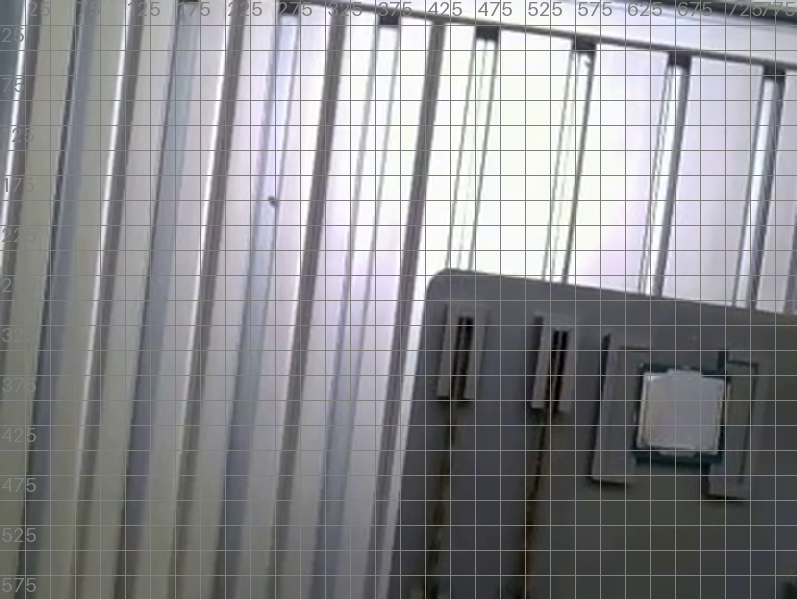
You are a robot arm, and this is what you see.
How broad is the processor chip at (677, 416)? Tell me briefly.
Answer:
Looks like 1.3 inches.
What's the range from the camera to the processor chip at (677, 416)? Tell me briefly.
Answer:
Around 14.1 inches.
